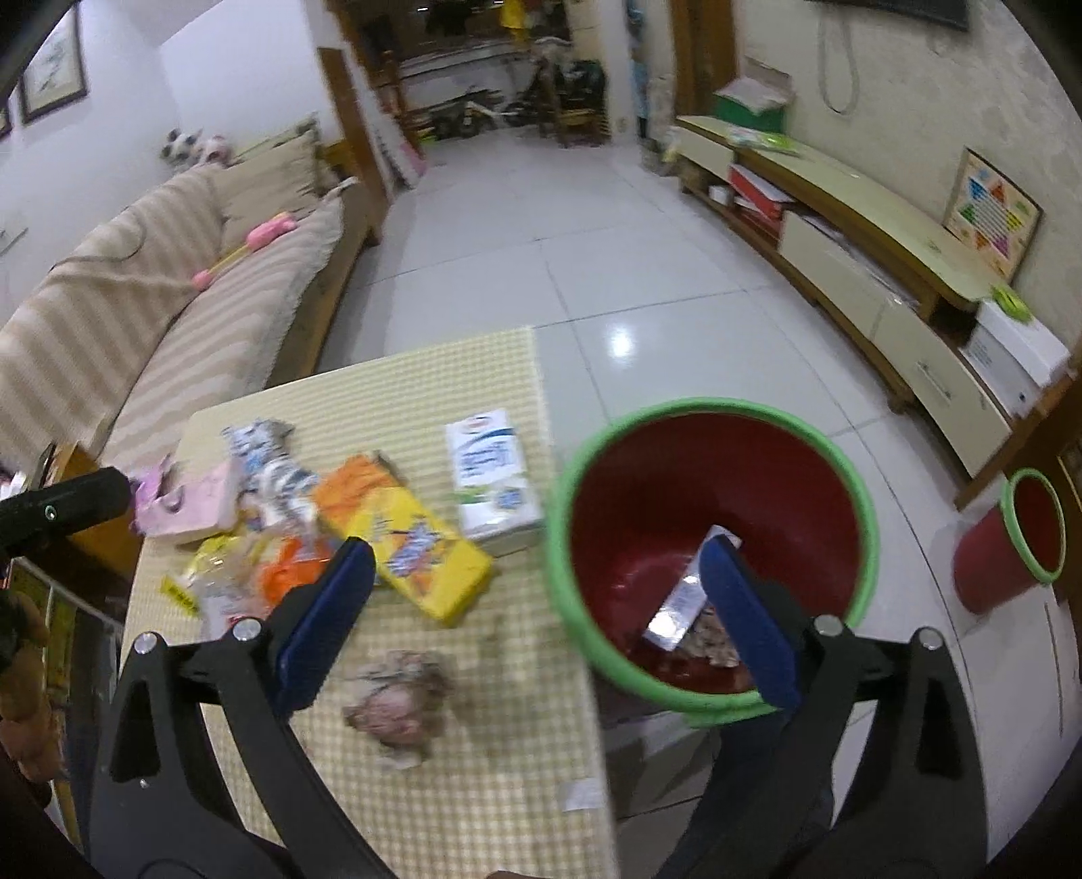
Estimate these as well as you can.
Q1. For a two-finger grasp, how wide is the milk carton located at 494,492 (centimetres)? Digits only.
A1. 5.2

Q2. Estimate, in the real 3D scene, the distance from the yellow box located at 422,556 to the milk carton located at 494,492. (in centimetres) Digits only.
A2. 6.7

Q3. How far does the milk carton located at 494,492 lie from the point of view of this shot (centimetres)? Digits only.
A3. 28.8

